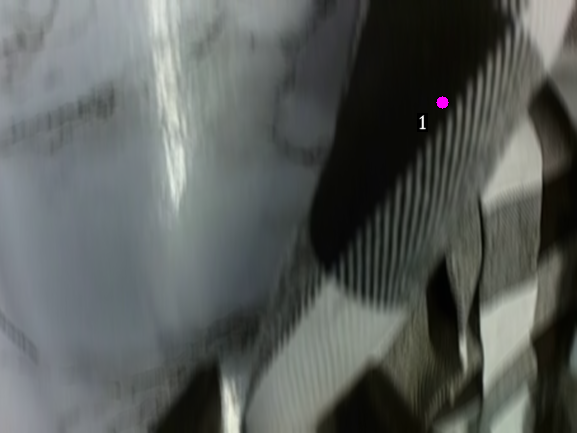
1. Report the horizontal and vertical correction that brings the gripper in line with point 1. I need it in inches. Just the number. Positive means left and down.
(-0.8, -2.8)
